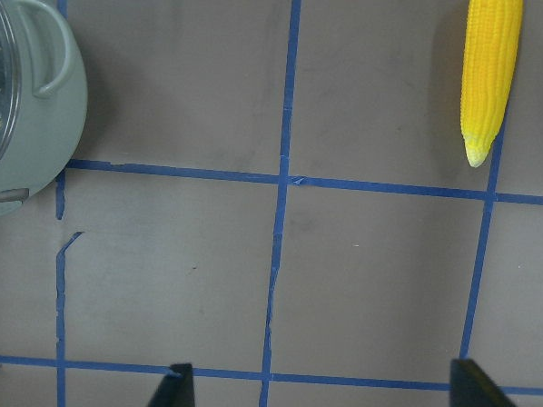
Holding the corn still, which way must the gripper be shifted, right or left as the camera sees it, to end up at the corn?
right
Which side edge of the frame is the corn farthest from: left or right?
left
